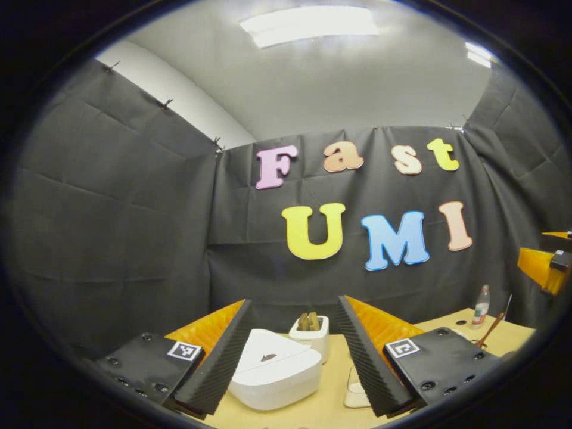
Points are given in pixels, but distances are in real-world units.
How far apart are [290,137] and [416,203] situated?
3.496ft

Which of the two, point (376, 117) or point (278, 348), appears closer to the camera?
point (278, 348)

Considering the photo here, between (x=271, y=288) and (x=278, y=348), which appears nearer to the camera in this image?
(x=278, y=348)

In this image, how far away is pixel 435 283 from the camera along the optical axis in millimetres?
722

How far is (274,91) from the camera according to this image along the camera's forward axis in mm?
2415

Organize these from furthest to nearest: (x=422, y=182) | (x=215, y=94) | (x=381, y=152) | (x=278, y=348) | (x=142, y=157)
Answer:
1. (x=215, y=94)
2. (x=381, y=152)
3. (x=422, y=182)
4. (x=142, y=157)
5. (x=278, y=348)

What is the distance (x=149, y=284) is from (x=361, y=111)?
349.6 centimetres

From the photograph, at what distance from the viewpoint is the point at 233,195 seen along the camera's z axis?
1.369m

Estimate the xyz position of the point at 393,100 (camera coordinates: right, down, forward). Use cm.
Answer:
(161.9, -199.5, 205.9)

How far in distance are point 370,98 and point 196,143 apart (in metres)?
2.554

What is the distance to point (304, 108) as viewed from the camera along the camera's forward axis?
2.700 meters

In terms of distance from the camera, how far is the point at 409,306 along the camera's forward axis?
73.5 centimetres

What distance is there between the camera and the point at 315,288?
935 mm

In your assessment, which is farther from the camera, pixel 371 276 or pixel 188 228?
pixel 188 228

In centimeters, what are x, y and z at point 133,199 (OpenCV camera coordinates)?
(-78.0, -8.8, 73.8)

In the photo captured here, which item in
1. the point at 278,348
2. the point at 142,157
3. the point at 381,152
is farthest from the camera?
the point at 381,152

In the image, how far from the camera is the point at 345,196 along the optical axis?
1.079 meters

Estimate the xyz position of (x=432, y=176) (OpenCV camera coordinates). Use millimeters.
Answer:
(939, -286, 932)

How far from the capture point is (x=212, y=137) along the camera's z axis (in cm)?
163.7

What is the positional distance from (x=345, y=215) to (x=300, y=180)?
1.302 ft

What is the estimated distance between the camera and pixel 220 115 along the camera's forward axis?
9.008 ft

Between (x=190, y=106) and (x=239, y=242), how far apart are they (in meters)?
2.394

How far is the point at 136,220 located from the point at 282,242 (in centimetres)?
82.7
